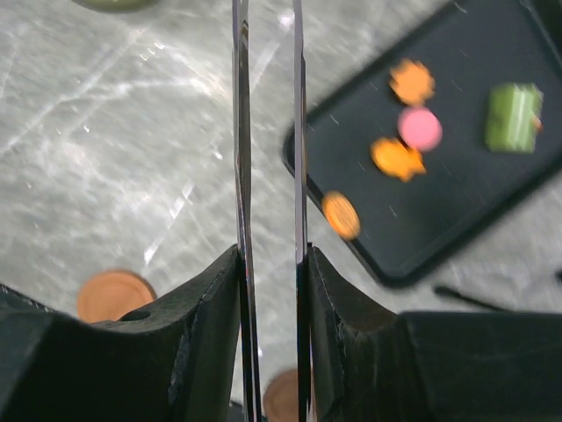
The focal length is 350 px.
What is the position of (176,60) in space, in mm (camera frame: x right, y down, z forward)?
(-119, -158, 365)

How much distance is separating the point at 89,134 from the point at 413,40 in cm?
36.9

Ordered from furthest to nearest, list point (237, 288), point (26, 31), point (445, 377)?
point (26, 31), point (237, 288), point (445, 377)

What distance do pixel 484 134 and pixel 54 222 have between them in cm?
50.5

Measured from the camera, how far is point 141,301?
0.399 m

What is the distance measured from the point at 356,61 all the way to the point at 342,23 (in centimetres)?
4.3

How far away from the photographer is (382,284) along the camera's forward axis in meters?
0.402

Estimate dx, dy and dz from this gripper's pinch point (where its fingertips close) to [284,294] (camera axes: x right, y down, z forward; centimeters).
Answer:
(0.2, 8.5, 26.9)

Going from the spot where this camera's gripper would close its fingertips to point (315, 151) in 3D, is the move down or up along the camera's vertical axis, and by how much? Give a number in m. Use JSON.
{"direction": "up", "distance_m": 0.084}

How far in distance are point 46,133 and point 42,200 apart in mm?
73

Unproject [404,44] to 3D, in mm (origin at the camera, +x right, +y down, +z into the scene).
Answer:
(129, -182, 379)

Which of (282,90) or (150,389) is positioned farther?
(282,90)

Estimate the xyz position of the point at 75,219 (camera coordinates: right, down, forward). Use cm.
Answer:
(-23.8, 1.1, 38.4)

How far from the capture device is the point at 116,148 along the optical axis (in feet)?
1.231

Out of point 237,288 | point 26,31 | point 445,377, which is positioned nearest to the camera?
point 445,377

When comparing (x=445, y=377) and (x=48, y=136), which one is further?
(x=48, y=136)

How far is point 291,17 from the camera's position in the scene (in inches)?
14.45

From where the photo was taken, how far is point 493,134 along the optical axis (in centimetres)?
39.6

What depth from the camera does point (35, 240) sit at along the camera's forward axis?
15.15 inches

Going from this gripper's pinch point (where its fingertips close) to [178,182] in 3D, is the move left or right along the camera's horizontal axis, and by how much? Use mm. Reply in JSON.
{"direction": "left", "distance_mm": 117}

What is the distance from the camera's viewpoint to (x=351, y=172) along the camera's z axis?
1.310 ft

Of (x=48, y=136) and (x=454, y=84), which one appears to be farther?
(x=454, y=84)

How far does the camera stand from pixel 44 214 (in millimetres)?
381

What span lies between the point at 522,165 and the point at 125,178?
1.531 ft

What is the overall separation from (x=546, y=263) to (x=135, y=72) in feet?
1.785

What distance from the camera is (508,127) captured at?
0.378 metres

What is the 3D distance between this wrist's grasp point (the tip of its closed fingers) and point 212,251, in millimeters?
268
